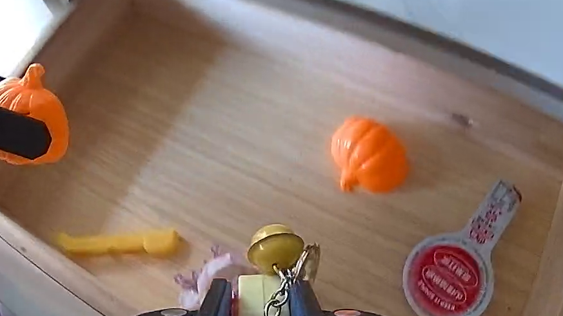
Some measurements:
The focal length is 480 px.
(1) To move the drawer at [206, 104] onto the spot where the pumpkin at [367, 154] is, which way and how far in camera left/right, up/down and forward/back?
Solution: right: 0.109 m, down: 0.039 m, back: 0.039 m
(2) is the pumpkin narrow enough for a gripper opening of 0.11 m? (yes/no)
Solution: yes
